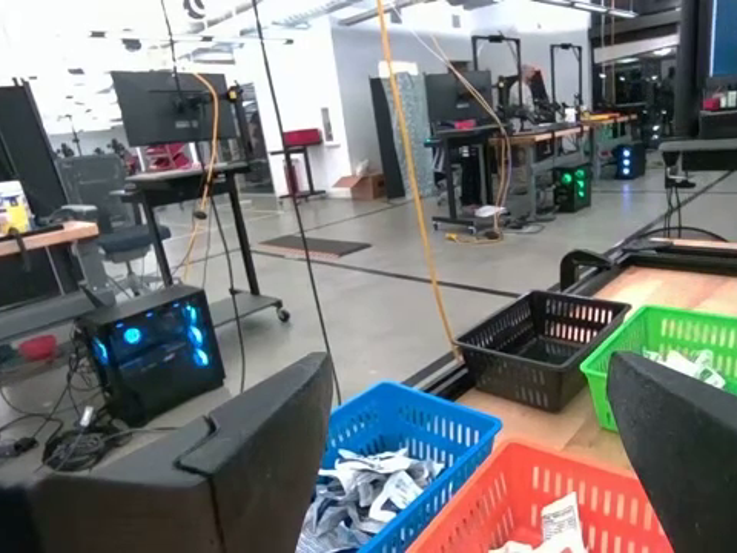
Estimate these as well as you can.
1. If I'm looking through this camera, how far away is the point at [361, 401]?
It's roughly 0.362 m from the lens.
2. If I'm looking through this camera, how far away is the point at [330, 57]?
It's roughly 5.043 m from the lens.
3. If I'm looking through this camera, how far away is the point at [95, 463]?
It's roughly 1.787 m from the lens.
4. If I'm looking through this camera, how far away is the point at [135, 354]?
It's roughly 2.011 m from the lens.
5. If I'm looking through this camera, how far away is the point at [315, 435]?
It's roughly 0.095 m from the lens.
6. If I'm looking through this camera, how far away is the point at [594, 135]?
It's roughly 4.189 m from the lens.
